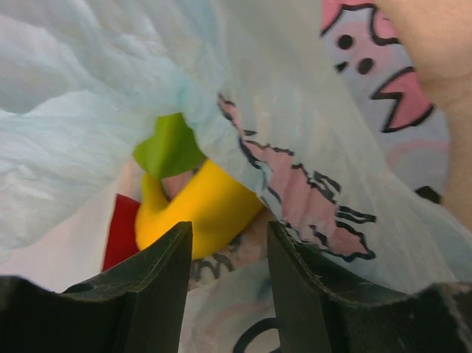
Counting sideways only, which of the yellow banana or the red fruit @ (121, 231) sits farther from the right side of the frame?
The red fruit.

Keeping the yellow banana visible while masking the red fruit @ (121, 231), from which side of the image should a card slide in: left or right?
Left.

Sweeping upward from the bottom border of the picture, would the yellow banana be reached before the green fruit @ (165, 147)?
Yes.

If pixel rows were numbered from the bottom of the photo upward, which of the yellow banana or the green fruit @ (165, 147) would sit on a lower-numbered row?
The yellow banana.

